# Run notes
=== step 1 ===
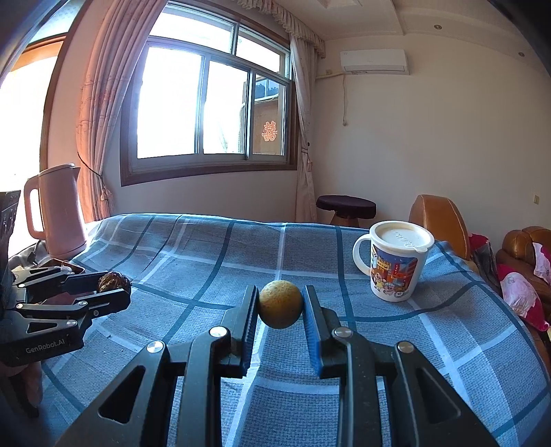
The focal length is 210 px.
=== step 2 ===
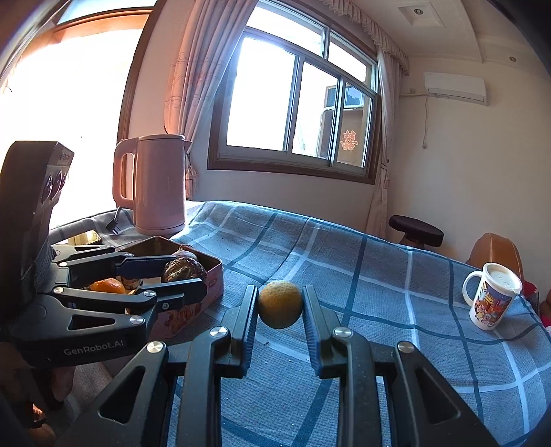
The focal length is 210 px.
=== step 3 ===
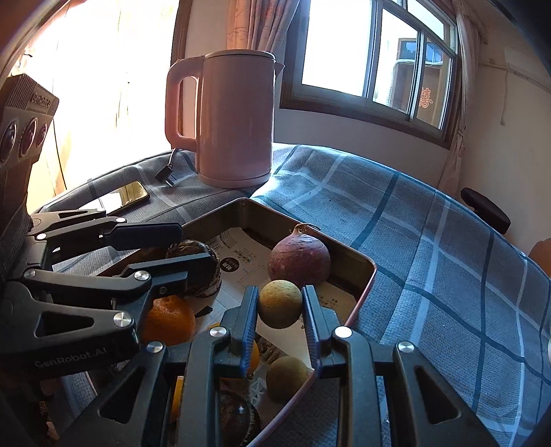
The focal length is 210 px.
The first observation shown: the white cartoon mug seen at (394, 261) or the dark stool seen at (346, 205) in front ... The white cartoon mug
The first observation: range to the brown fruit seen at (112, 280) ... 145 mm
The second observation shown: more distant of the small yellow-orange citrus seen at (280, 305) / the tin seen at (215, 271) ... The tin
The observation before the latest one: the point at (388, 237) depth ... 2231 mm
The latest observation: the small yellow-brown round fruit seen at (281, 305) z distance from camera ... 103 mm
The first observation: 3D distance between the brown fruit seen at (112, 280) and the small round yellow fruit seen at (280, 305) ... 156 mm
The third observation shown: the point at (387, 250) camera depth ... 243 mm
